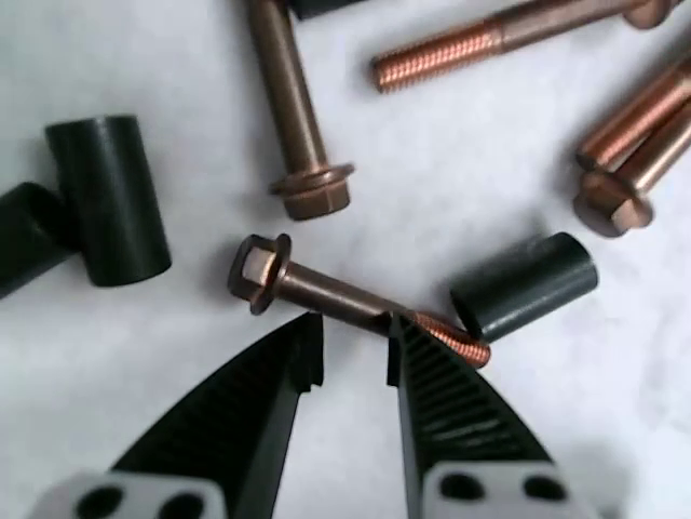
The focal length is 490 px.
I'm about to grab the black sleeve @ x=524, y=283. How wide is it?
1.7 centimeters
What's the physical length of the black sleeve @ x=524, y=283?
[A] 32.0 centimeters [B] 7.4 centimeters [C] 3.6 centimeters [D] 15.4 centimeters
C
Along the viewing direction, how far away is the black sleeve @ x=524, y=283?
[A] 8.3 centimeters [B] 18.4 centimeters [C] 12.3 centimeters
C
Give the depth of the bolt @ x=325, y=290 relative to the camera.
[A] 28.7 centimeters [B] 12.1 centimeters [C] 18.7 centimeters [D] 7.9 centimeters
B
